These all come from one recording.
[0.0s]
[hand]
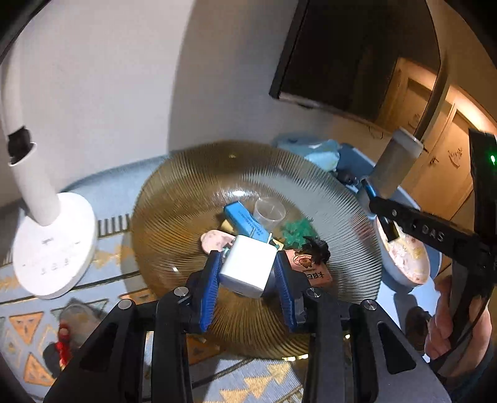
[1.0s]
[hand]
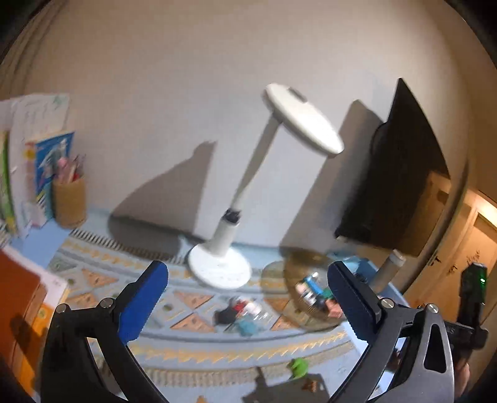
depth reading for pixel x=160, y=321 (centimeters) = 25.9
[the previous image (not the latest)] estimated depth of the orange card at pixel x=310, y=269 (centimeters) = 19.1
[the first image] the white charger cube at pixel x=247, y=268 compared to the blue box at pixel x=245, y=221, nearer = white charger cube
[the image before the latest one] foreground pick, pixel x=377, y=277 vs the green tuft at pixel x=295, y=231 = pixel x=377, y=277
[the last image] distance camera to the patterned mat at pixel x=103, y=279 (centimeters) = 26.8
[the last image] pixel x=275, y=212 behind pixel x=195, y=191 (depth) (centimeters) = 8.1
